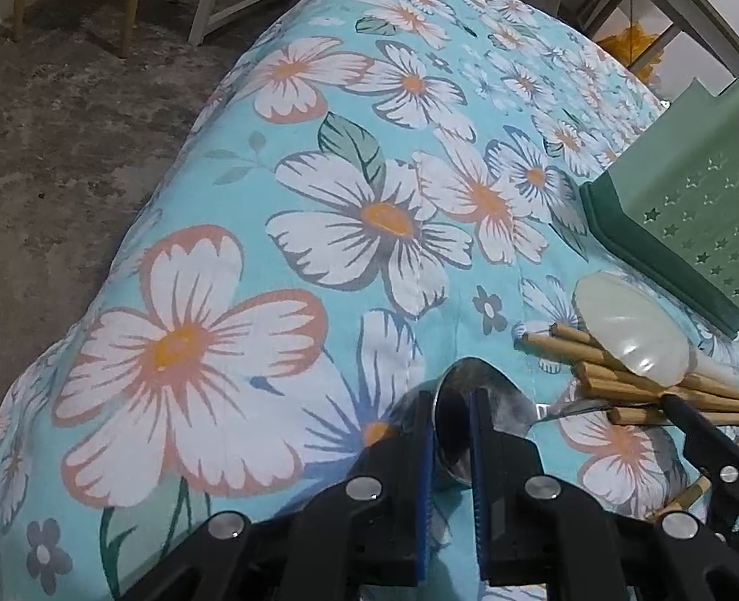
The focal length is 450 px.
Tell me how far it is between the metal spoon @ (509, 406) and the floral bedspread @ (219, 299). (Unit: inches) Approximately 3.3 inches.
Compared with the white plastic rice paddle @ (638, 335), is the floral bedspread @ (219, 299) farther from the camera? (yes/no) No
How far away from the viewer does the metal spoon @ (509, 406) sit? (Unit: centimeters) Roughly 12.1 centimeters from the viewpoint.
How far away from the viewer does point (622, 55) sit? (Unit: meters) I'd estimate 1.375 meters.
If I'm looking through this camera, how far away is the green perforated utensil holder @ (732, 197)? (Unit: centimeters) 17.7 centimeters from the camera.
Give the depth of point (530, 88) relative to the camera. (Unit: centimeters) Around 29.0 centimeters.
